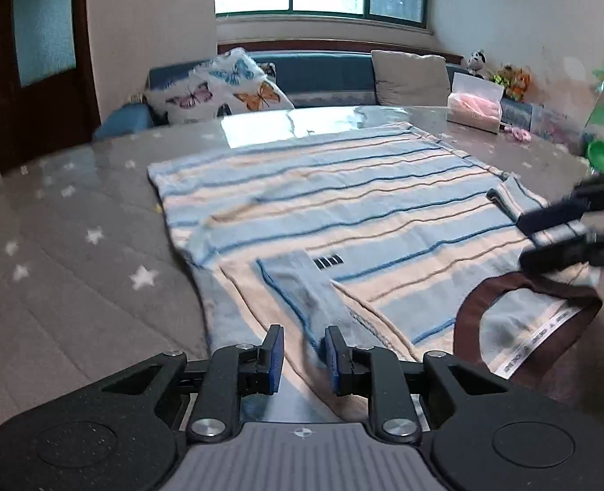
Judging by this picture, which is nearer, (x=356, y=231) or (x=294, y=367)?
(x=294, y=367)

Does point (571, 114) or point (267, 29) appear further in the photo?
point (267, 29)

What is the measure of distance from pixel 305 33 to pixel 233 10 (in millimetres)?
618

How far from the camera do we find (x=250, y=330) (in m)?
0.180

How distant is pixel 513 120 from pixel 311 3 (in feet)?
6.168

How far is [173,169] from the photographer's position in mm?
385

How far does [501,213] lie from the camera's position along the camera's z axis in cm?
29.9

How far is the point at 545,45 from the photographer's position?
1536 millimetres

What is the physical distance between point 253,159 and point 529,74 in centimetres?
247.6

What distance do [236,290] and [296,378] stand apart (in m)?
0.072

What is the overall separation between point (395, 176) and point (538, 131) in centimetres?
198.8

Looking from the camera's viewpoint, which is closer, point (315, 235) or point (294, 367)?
point (294, 367)

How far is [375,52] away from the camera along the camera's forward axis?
1.849 metres

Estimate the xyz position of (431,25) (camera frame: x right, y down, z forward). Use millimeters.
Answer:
(1261, -2180, 2560)

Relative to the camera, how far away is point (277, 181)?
1.146 ft

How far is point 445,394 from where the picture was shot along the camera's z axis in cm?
7.1

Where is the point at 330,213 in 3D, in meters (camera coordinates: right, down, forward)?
(0.025, -0.029, 0.296)

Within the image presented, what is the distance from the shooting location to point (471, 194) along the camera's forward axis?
33.1 centimetres

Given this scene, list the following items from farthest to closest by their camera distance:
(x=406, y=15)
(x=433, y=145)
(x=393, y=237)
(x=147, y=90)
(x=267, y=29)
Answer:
(x=406, y=15) → (x=267, y=29) → (x=147, y=90) → (x=433, y=145) → (x=393, y=237)

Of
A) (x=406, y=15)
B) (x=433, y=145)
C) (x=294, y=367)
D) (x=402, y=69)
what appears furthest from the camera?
(x=406, y=15)

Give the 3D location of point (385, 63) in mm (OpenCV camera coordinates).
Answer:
(531, -1174, 1860)

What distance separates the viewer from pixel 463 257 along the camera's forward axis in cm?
24.1

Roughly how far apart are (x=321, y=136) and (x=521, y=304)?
0.372 metres
